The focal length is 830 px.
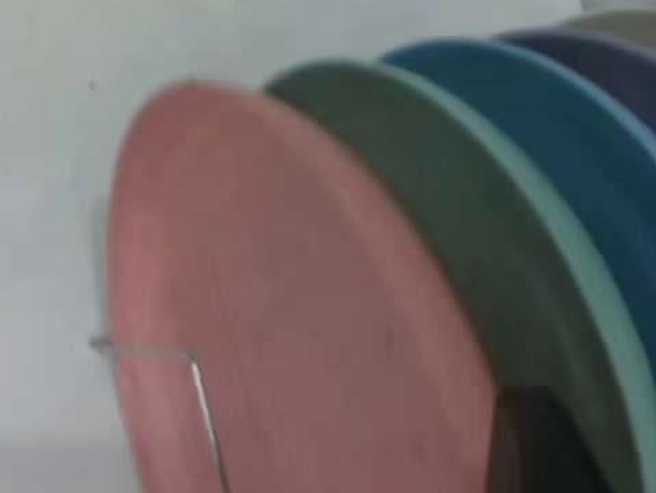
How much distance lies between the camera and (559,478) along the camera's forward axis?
0.325 feet

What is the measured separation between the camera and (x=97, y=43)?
0.36 meters

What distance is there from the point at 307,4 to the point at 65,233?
6.63 inches

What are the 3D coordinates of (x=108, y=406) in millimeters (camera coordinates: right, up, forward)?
(-88, -64, 331)

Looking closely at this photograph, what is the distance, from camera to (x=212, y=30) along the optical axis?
0.39 meters

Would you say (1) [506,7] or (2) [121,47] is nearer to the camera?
(2) [121,47]

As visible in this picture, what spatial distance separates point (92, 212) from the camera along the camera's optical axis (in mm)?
344

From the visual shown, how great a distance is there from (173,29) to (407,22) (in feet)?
0.42

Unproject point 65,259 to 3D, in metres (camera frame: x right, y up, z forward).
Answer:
(-0.107, -0.005, 0.335)

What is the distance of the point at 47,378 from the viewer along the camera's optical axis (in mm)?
323

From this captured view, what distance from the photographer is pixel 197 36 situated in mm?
382

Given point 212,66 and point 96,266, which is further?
point 212,66

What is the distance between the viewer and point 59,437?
0.32m

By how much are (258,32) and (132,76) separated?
0.07 m

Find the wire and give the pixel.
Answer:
(206, 425)

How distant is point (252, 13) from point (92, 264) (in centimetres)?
14.7

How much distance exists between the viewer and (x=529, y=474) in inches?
3.98

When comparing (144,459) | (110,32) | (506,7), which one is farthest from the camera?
(506,7)
